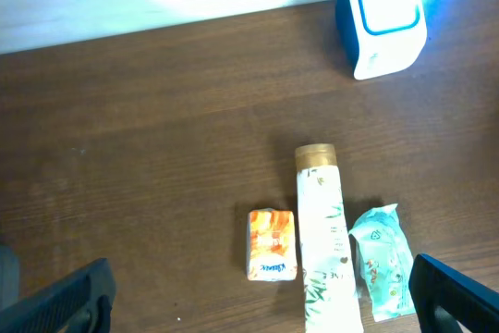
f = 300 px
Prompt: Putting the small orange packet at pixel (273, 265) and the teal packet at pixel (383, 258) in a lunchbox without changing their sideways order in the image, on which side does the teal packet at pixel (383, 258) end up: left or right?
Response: right

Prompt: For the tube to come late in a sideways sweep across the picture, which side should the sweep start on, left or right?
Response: left

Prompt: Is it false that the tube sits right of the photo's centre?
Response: no

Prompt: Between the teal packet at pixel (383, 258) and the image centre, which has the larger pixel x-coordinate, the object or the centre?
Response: the object

